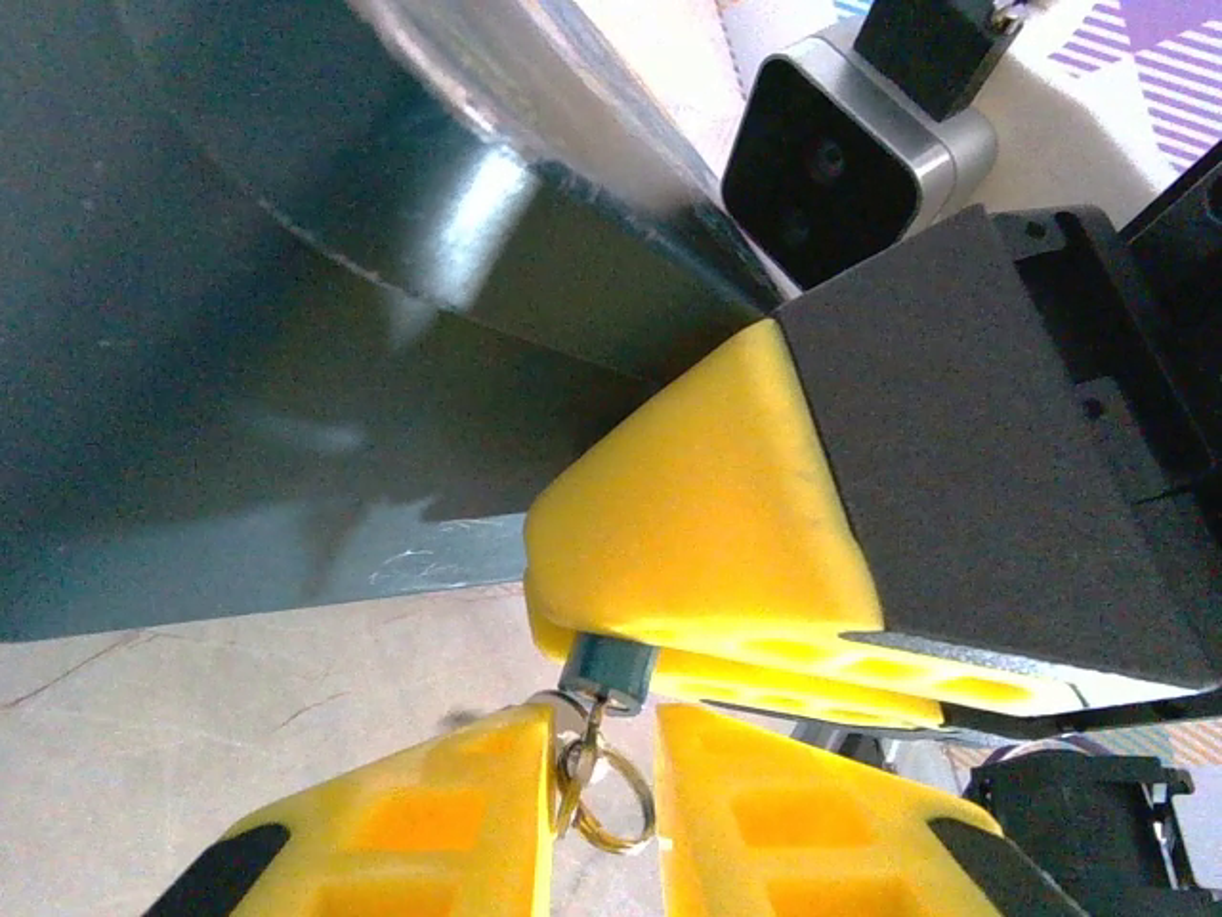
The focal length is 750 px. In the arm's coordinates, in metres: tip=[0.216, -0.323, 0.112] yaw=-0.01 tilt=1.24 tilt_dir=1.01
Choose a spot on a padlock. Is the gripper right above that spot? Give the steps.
Padlock: at (610, 671)
Spot straight below the gripper: (606, 745)
Error right in the picture ≈ -0.008 m
Error up in the picture ≈ 0.007 m
Picture right, in the arm's axes = (cos(yaw), sin(yaw)) = (cos(-0.01), sin(-0.01)) = (1.000, -0.010)
Picture up, in the arm's axes = (-sin(yaw), cos(yaw)) = (0.010, 1.000)
Move = error right × picture right + error up × picture up = -0.008 × (1.000, -0.010) + 0.007 × (0.010, 1.000) = (-0.008, 0.007) m
Goal = tip + move = (0.216, -0.323) + (-0.008, 0.007) = (0.208, -0.316) m
Distance to move = √((-0.008)² + 0.007²) = 0.011 m
Lined up (within 0.02 m)? 0.011 < 0.02, so yes
